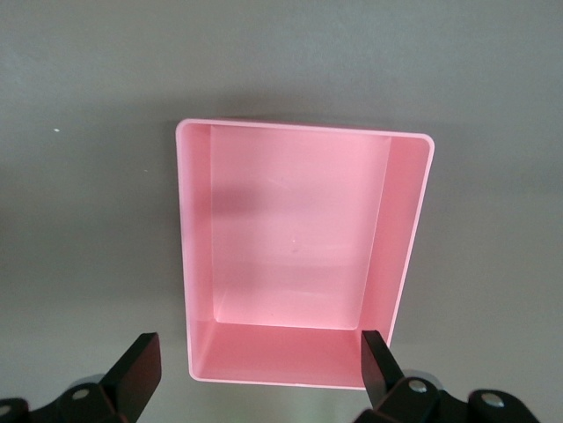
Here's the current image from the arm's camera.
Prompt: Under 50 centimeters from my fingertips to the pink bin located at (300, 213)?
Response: yes

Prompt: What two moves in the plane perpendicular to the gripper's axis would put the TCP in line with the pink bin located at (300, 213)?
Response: right: 3.6 centimeters, up: 2.6 centimeters

